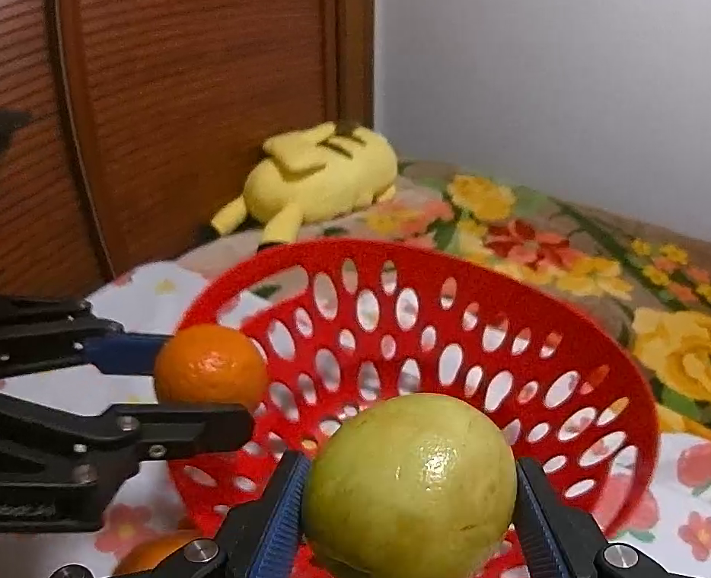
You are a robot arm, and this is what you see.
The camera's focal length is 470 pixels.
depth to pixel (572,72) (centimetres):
164.2
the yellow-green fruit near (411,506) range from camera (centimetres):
8.4
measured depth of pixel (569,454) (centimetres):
22.0
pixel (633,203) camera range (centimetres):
174.2
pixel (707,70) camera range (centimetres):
127.4
